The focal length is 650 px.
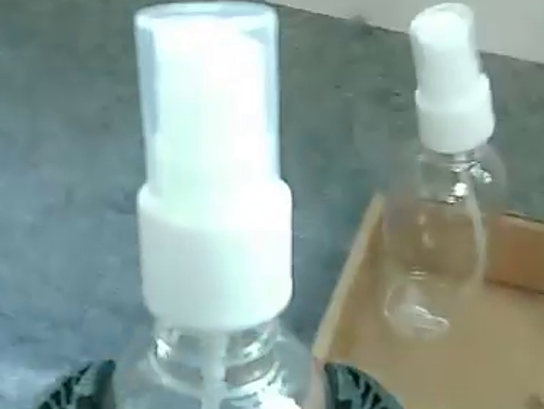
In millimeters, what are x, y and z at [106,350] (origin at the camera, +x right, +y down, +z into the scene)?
(-76, 67, 295)

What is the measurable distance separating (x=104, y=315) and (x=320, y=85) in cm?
19.6

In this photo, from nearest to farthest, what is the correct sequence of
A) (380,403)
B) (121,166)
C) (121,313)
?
(380,403), (121,313), (121,166)

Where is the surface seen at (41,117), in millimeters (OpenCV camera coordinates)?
(-145, -55, 411)

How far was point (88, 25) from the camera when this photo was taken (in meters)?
0.47

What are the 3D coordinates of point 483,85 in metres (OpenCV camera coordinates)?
(0.065, -0.036, 0.209)

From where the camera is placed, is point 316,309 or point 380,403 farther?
point 316,309

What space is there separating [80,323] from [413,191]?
0.551 ft

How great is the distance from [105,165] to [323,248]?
140 mm

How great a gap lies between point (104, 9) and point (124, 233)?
218 millimetres

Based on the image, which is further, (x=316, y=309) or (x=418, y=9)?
(x=418, y=9)

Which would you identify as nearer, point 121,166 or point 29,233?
point 29,233

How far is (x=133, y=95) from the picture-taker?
41.9cm

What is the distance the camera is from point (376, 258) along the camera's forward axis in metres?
0.29

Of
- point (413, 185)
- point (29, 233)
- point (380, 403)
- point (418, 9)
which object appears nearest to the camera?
point (380, 403)

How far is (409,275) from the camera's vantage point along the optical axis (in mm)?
282

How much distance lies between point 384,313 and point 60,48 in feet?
0.98

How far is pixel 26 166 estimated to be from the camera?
38.3 cm

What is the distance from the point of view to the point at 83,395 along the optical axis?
10.5 centimetres

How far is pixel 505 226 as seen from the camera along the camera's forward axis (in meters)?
0.28

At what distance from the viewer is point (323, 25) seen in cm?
45.3

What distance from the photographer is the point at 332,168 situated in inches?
14.30

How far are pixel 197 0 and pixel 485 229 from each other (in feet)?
1.03
